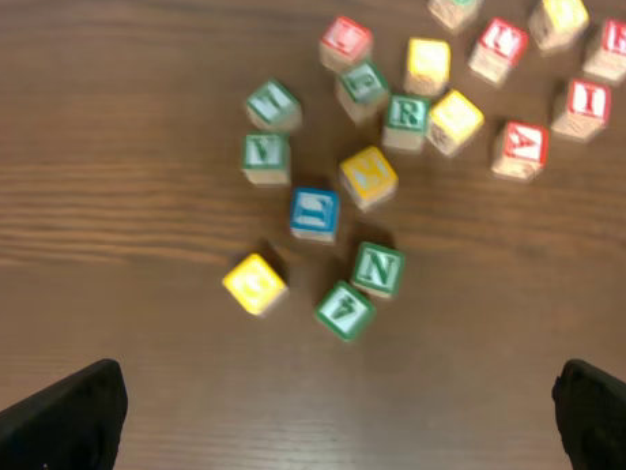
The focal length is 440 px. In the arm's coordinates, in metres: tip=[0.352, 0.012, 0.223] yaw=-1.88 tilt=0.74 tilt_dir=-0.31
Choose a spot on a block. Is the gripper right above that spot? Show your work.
Block: at (253, 282)
Spot straight below the gripper: (331, 365)
Gap right in the image ≈ -0.053 m
Gap up in the image ≈ 0.053 m
Image right, in the arm's axes = (cos(yaw), sin(yaw)) = (cos(-1.88), sin(-1.88)) = (-0.304, -0.953)
Image up, in the arm's axes = (-sin(yaw), cos(yaw)) = (0.953, -0.304)
Move = gap right * image right + gap up * image up = -0.053 * (-0.304, -0.953) + 0.053 * (0.953, -0.304) = (0.067, 0.034) m
Target = tip + move = (0.352, 0.012) + (0.067, 0.034) = (0.419, 0.046) m
Length of the move = sqrt(0.067^2 + 0.034^2) = 0.075 m
Lined up (within 0.02 m)? 0.075 >= 0.02, so no
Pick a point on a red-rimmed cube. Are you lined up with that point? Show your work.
Red-rimmed cube: at (501, 47)
Spot straight below the gripper: (331, 365)
Gap right in the image ≈ 0.128 m
Gap up in the image ≈ 0.237 m
Image right, in the arm's axes = (cos(yaw), sin(yaw)) = (cos(-1.88), sin(-1.88)) = (-0.304, -0.953)
Image up, in the arm's axes = (-sin(yaw), cos(yaw)) = (0.953, -0.304)
Move = gap right * image right + gap up * image up = 0.128 * (-0.304, -0.953) + 0.237 * (0.953, -0.304) = (0.187, -0.194) m
Target = tip + move = (0.352, 0.012) + (0.187, -0.194) = (0.539, -0.182) m
Length of the move = sqrt(0.187^2 + (-0.194)^2) = 0.269 m
Lined up (within 0.02 m)? 0.269 >= 0.02, so no
